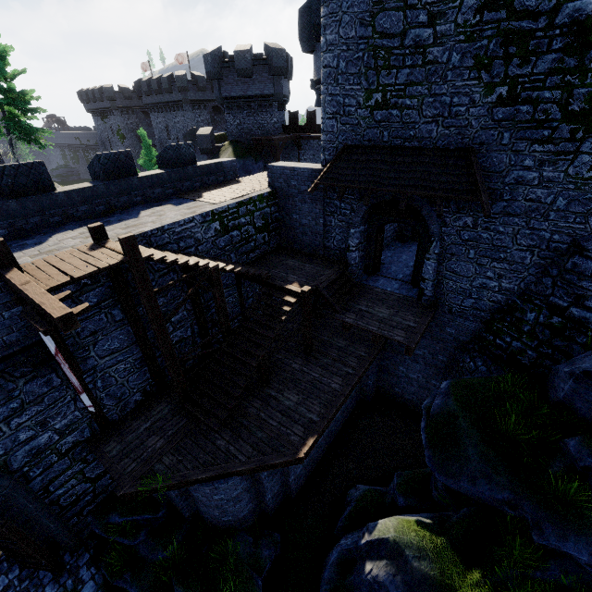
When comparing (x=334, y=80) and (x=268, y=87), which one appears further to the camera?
(x=268, y=87)

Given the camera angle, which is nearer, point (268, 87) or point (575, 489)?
point (575, 489)

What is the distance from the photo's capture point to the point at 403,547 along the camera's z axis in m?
7.90

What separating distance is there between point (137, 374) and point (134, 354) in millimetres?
819

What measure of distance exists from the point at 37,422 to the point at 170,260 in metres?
6.02

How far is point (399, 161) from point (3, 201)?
1275cm

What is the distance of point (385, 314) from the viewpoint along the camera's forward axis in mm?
11312

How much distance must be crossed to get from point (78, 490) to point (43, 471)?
1715mm

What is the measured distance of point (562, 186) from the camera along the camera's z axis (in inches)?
318

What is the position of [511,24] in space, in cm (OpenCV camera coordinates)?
(532, -671, 732)

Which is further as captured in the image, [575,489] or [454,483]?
[454,483]

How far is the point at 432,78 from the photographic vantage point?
28.5 feet

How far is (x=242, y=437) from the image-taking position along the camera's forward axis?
32.0 feet

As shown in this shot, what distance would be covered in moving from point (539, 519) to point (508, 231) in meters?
7.72

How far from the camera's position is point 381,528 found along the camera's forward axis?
8.45 m

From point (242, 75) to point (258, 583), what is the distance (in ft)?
105

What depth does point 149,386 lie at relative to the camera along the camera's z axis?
11180 millimetres

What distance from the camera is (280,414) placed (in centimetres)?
1041

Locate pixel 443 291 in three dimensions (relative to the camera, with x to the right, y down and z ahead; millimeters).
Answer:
(5681, -160, 11398)

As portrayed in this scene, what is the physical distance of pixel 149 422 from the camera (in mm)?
10383

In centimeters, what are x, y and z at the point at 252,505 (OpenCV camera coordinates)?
(-152, 738, 1043)

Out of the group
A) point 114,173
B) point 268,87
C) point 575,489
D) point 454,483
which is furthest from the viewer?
point 268,87

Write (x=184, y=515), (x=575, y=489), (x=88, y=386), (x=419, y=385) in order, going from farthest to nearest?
(x=419, y=385) → (x=184, y=515) → (x=88, y=386) → (x=575, y=489)
